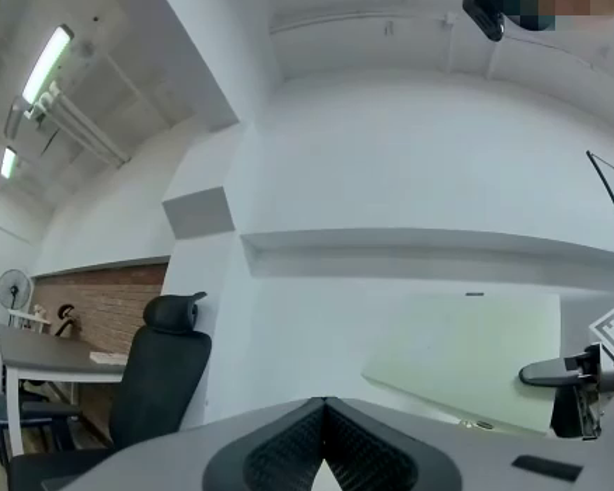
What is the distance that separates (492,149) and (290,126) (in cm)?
114.5

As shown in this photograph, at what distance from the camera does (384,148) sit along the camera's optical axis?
39.90 inches

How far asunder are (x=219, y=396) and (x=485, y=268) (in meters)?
1.277

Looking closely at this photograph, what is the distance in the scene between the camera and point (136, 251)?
1256mm

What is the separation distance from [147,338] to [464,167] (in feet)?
5.203

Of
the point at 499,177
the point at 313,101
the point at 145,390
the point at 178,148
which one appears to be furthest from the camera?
the point at 178,148

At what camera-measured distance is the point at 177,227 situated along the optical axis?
1052mm

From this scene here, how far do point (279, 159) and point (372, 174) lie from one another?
1.661 feet

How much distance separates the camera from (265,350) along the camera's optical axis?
2.790ft

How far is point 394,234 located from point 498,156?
0.760m

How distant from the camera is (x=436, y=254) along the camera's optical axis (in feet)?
2.791

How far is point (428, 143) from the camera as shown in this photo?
3.187 ft

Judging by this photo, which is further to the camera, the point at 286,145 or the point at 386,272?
the point at 286,145

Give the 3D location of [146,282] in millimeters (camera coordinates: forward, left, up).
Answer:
(1292, 1131, -213)

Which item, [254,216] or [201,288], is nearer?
[201,288]

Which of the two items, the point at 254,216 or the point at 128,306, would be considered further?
the point at 128,306

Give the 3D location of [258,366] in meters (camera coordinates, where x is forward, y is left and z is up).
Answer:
(0.822, 0.223, -0.526)

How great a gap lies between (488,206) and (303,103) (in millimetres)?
1315

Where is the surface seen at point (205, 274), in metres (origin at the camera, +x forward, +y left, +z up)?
(0.902, 0.456, -0.116)

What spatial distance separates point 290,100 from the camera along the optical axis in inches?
58.16

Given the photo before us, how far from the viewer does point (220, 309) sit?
2.647 feet

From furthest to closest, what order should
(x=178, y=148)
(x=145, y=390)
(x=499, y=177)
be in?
(x=178, y=148), (x=499, y=177), (x=145, y=390)

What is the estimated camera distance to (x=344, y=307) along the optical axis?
850 millimetres
